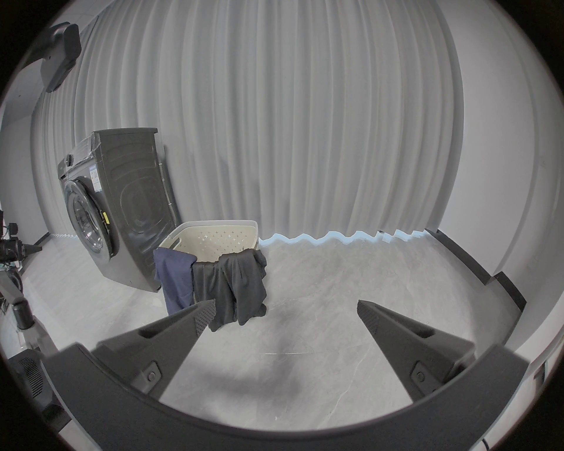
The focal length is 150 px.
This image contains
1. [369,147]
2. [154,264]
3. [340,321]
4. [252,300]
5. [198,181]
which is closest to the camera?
[252,300]

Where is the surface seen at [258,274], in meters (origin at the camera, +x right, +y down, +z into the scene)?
(-0.072, 0.154, 0.461)

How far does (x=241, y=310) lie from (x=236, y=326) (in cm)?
21.4

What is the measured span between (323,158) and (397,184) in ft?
2.013

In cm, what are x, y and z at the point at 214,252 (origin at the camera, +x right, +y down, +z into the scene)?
(-34.7, 14.1, 74.4)

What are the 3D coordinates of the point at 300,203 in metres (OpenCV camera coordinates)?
(0.120, -0.143, 1.013)

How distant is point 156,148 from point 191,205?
471mm

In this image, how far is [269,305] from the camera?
67.1 cm

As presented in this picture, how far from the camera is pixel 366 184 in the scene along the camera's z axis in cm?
93.3

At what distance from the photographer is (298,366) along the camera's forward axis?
16.89 inches

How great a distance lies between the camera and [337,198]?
100.1 cm

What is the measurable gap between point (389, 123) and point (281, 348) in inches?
53.15

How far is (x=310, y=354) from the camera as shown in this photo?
1.543 ft

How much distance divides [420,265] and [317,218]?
0.838 m

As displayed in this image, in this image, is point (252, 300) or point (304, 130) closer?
point (252, 300)

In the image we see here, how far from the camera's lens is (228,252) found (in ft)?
2.439

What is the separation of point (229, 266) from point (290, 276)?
0.477 metres

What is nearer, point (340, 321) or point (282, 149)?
point (340, 321)

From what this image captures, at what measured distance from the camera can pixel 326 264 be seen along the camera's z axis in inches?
36.29

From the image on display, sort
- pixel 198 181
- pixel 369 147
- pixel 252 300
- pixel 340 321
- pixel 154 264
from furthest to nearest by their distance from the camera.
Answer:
pixel 198 181, pixel 369 147, pixel 154 264, pixel 340 321, pixel 252 300

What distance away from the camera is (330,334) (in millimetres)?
536

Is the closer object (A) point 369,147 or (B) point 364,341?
(B) point 364,341

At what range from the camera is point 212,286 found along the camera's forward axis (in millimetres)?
458
